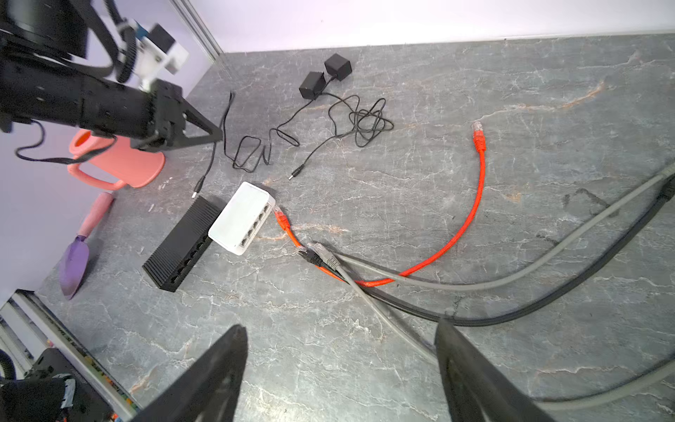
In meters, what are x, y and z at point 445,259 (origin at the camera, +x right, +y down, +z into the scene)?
(0.129, 0.066, 0.292)

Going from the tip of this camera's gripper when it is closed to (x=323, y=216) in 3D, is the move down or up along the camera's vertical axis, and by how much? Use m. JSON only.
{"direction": "up", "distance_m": 0.031}

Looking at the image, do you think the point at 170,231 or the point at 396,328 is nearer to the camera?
the point at 396,328

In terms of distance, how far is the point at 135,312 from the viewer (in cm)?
38.7

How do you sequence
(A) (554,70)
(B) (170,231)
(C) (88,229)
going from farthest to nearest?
(C) (88,229), (B) (170,231), (A) (554,70)

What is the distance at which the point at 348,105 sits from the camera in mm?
461

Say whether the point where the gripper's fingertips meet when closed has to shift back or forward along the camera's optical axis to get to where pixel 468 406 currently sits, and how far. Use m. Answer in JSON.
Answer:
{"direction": "back", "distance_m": 0.017}

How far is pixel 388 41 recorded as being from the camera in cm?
52.9

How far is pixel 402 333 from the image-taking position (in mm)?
256

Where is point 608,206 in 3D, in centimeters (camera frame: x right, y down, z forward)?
(30.5, 0.4, 27.0)

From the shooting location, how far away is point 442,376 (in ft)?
0.313

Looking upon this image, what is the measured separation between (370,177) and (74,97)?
0.350 meters

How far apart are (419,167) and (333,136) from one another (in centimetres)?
16.9

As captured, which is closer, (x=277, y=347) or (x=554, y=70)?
(x=277, y=347)

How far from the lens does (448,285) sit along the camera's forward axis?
0.271 metres

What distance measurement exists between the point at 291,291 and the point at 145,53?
0.338 m

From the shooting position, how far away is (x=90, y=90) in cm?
24.8

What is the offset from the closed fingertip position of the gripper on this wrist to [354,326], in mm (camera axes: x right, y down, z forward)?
(17, 90, 192)

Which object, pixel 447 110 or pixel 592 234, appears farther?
pixel 447 110

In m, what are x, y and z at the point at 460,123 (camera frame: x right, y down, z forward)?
(0.188, -0.116, 0.372)

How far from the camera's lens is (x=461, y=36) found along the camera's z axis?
465mm

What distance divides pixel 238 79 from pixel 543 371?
2.519ft

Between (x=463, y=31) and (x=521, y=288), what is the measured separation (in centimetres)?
45.0

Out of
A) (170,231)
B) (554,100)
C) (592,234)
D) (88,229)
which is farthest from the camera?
(88,229)

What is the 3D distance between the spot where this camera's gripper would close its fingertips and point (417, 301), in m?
0.215

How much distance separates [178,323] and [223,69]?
0.626 m

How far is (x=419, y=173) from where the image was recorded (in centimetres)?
35.4
